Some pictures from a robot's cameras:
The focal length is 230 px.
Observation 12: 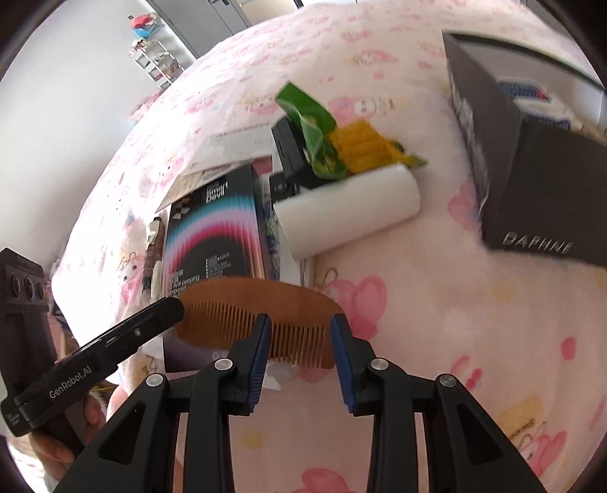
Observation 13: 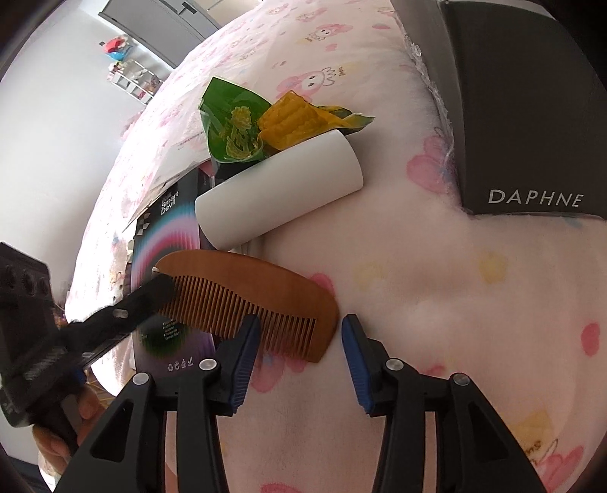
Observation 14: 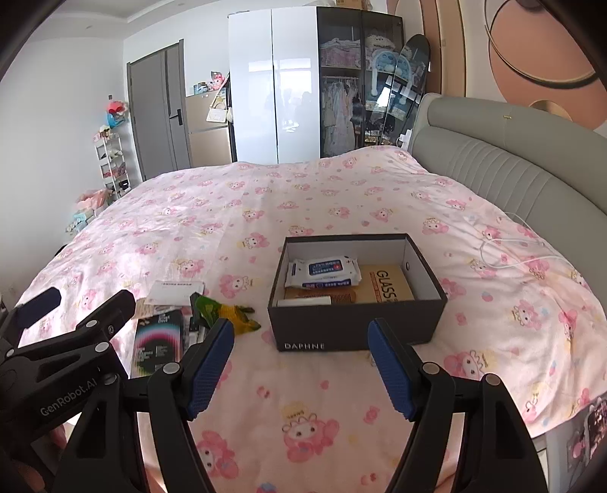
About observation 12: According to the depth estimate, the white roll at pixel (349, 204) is 15 cm from the camera.
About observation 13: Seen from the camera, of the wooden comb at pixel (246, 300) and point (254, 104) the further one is point (254, 104).
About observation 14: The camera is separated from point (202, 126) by 186 cm.
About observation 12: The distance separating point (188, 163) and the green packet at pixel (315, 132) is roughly 23 cm.
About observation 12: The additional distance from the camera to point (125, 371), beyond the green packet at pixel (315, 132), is 7 cm.
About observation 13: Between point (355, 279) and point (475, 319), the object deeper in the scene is point (355, 279).
